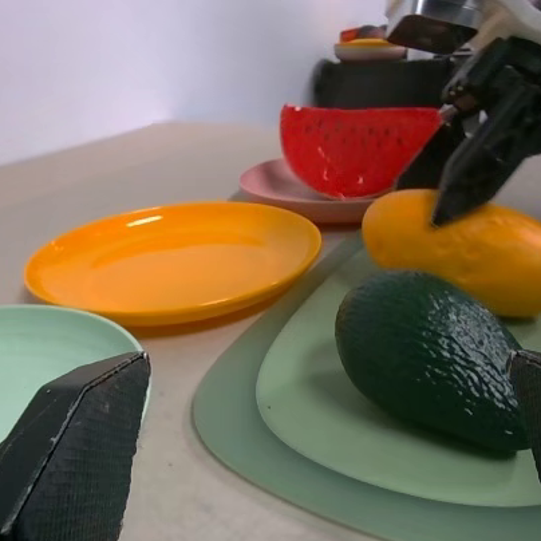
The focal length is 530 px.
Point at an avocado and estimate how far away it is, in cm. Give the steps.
Position in the image: (422, 348)
Endpoints: (412, 423), (470, 298)
Span in pixels = sqrt((470 - 412)^2 + (423 - 298)^2) = 138 px
Physical span ≈ 5.1 cm
Depth = focal length * physical span / span in pixels = 530 * 5.1 / 138 = 19.6 cm
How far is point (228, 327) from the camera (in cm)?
29.3
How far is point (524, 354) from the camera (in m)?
0.099
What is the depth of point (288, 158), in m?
0.495
